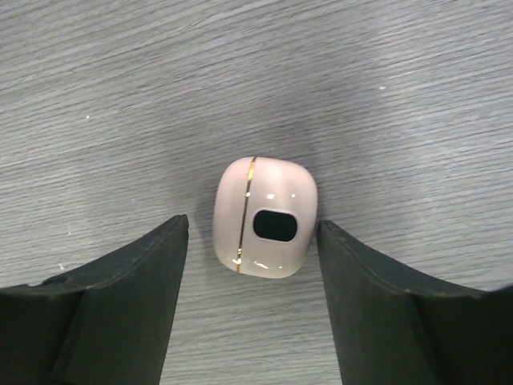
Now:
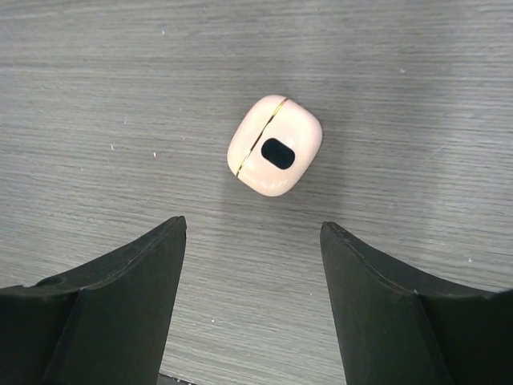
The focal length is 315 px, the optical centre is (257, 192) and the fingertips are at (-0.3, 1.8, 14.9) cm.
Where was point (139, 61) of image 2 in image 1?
[68, 157]
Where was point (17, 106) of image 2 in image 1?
out of view
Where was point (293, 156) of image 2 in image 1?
[295, 221]
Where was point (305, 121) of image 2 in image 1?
[292, 174]
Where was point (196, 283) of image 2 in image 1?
out of view
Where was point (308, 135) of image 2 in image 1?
[302, 191]
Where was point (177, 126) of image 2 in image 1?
[135, 221]
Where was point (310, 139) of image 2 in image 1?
[306, 193]
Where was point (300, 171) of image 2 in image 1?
[308, 235]
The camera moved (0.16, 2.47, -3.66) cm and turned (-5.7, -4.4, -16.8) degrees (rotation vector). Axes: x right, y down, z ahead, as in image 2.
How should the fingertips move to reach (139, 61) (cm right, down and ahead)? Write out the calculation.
In image 1: (68, 157)
Lens distortion: small
Without the rotation = (68, 157) rotated by (5.7, 4.4, 16.8) degrees = (117, 78)
Disparity in x = 117 - 139 = -22 px
Pixels from centre = 117 - 257 = -140 px
Depth = (focal length * move right - pixels from centre * move ahead) / disparity = (315 * 0.16 - (-140) * (-3.66)) / (-22) = (50.4 - 512.4) / (-22) = -462 / (-22) = 21.0 cm
Right of the camera = (x - centre x) * depth / focal length = (139 - 257) * 21.0 / 315 = -7.9 cm
Down from the camera = (y - centre y) * depth / focal length = (61 - 192) * 21.0 / 315 = -8.7 cm
From the fingertips = (right, down, depth) - fingertips = (-7.9, -8.7, 21.0) - (-0.3, 1.8, 14.9) = (-7.6, -10.5, 6.1) cm
Is that point where the fingertips would close? no
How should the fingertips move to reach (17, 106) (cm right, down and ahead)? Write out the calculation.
In image 1: out of view, so can't triangulate
Depth: about 23.8 cm
Right of the camera: about -18.4 cm
Down from the camera: about -6.6 cm
From the fingertips = (right, down, depth) - fingertips = (-18.4, -6.6, 23.8) - (-0.3, 1.8, 14.9) = (-18.1, -8.4, 8.9) cm
Is that point where the fingertips would close? no
